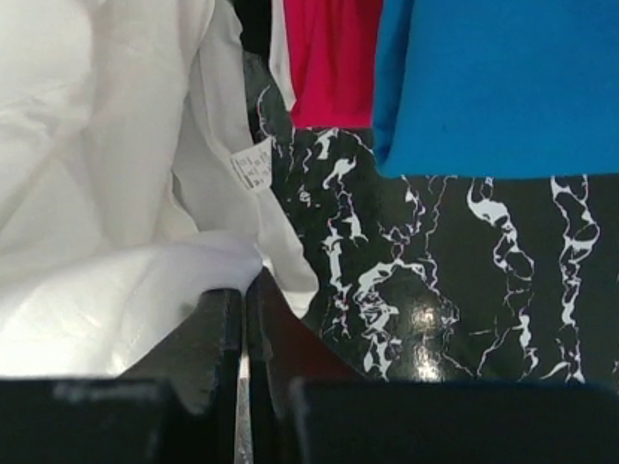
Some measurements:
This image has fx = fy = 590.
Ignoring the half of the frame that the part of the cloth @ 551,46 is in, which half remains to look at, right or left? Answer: left
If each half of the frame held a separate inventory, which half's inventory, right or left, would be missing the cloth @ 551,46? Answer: left
